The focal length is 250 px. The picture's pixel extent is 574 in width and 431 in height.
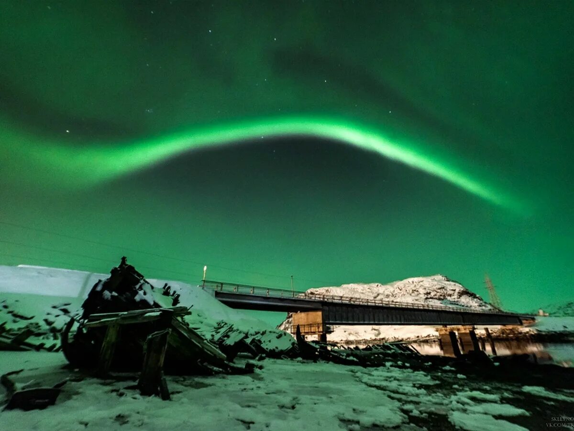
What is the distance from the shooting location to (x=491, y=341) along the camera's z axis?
5166 centimetres

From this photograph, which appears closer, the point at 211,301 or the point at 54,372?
the point at 54,372

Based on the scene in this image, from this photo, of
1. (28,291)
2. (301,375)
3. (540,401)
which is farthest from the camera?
(28,291)

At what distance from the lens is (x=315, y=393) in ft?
20.2

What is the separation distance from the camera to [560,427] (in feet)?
13.9

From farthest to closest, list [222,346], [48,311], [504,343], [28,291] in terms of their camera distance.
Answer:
[504,343], [28,291], [48,311], [222,346]

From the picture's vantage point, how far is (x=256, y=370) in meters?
9.43

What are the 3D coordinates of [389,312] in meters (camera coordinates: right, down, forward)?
(16.43, 15.59, 40.28)

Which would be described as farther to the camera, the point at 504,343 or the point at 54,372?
the point at 504,343

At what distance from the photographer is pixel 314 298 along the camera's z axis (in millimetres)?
34938

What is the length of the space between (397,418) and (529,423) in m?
2.34

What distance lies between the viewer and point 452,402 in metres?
5.69

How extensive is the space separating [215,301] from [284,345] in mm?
11664

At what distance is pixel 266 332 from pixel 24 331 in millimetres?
12607

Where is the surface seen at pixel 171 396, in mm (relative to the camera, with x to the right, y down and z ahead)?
(-2251, 3543, 4898)

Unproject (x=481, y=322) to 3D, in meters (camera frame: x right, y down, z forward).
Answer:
(42.50, 23.37, 54.72)

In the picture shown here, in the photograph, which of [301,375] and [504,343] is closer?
[301,375]

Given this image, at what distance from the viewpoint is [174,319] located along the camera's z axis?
6.48 m

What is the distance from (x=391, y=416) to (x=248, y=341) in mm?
12118

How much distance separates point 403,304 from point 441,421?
143 feet

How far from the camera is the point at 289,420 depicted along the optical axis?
395 cm

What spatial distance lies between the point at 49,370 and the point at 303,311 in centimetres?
3166

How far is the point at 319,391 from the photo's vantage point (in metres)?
6.50
